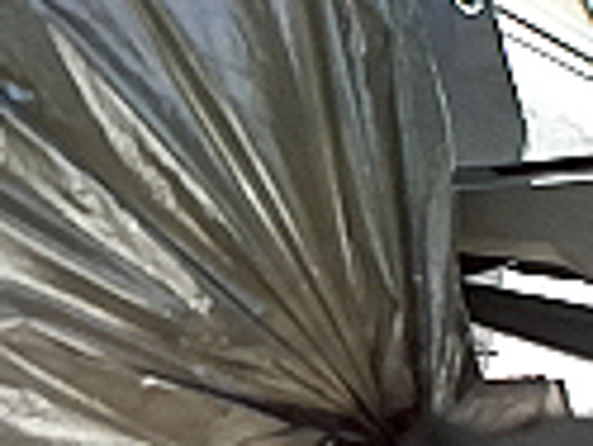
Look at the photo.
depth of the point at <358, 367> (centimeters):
13.3
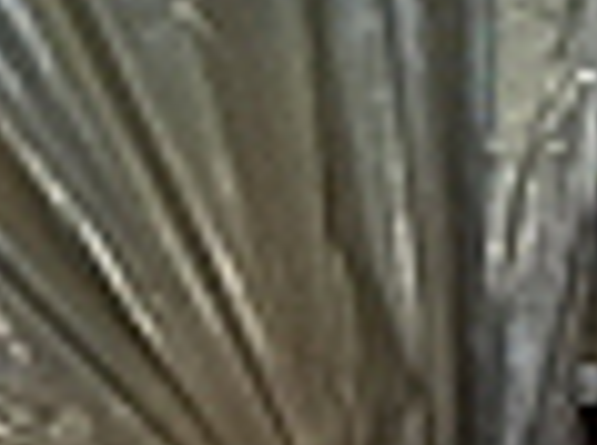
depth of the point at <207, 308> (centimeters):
13.3
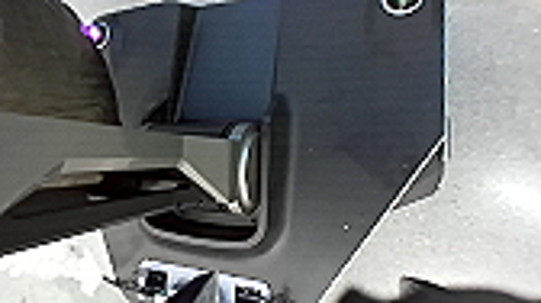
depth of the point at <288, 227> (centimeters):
40.0
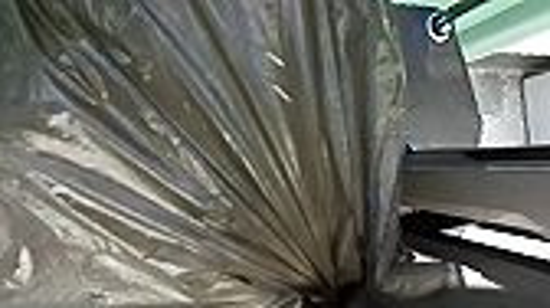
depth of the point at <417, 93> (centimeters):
55.0
